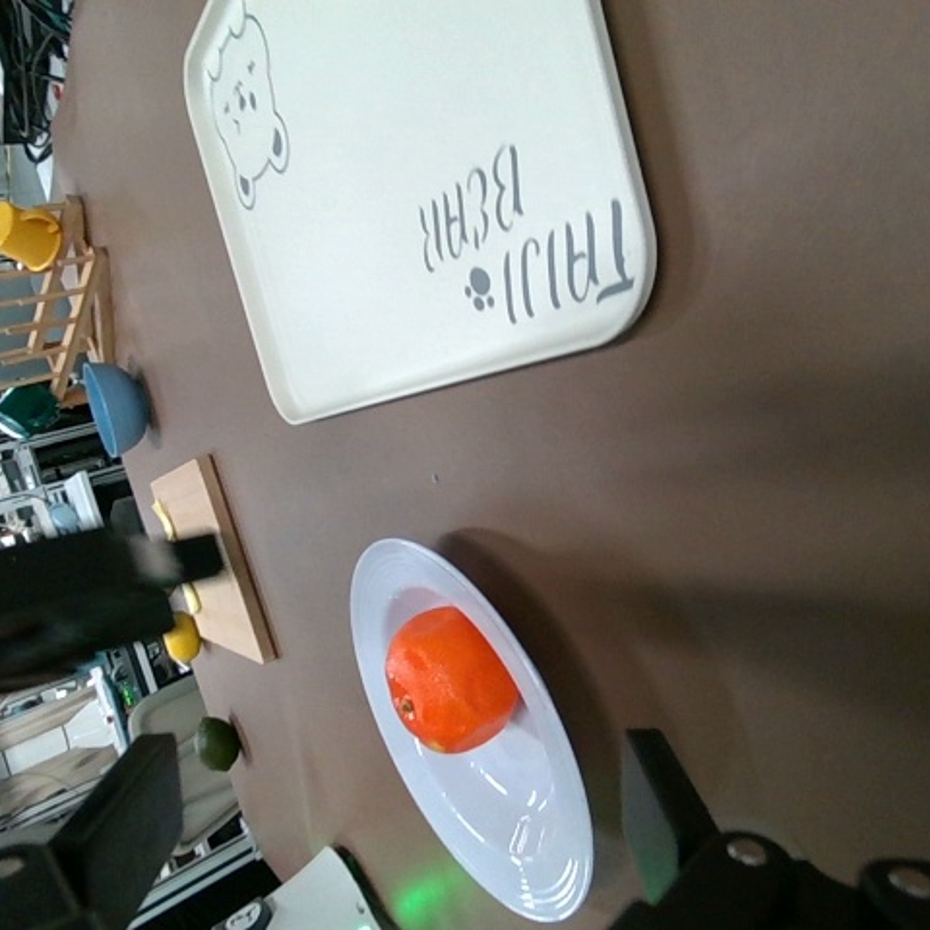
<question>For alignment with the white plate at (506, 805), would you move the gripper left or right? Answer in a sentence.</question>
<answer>To bring the tool in line with the white plate at (506, 805), nudge it right.</answer>
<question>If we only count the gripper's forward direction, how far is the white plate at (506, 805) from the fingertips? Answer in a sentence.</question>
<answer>Moving straight along its axis, the tool tip reaches the level of the white plate at (506, 805) after 0.259 meters.</answer>
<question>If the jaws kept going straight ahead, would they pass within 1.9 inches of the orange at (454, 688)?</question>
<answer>no</answer>
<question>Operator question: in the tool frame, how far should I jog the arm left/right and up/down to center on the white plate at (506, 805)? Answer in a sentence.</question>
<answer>To center the white plate at (506, 805) on the tool axis, the gripper moves 0.045 meters to the right and 0.171 meters down.</answer>
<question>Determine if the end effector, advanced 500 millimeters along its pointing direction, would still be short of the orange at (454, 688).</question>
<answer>no</answer>
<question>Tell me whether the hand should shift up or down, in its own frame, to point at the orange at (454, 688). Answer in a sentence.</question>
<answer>For pointing at the orange at (454, 688), the required vertical shift in gripper coordinates is down.</answer>
